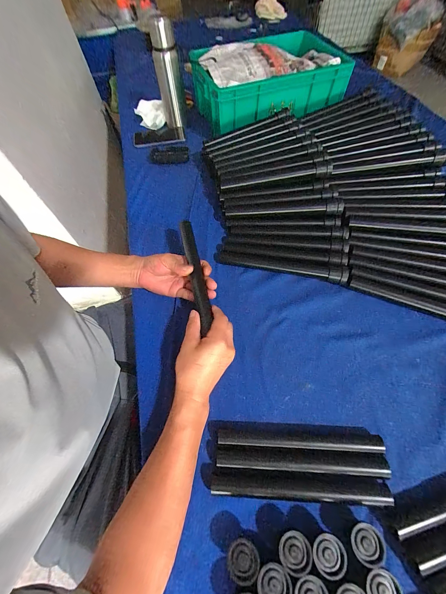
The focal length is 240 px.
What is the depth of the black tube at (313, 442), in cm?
34.0
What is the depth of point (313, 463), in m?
0.311
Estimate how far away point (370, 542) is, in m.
0.264
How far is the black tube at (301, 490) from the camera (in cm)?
30.9
